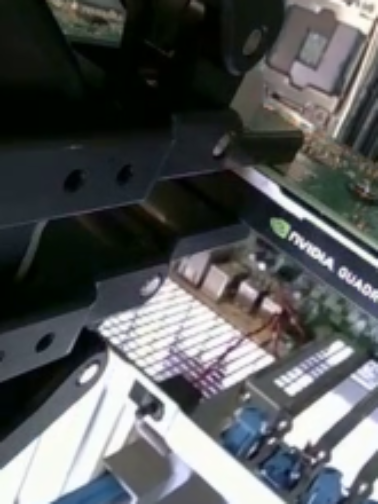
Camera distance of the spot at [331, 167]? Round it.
0.15 m.
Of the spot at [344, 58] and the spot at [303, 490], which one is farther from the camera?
The spot at [344, 58].
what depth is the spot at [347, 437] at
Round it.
0.30 m.
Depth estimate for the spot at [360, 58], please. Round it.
0.36 m.
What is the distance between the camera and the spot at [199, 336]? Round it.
0.36 m.
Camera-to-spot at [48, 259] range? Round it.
0.10 m.
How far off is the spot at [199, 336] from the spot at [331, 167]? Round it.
0.22 m.
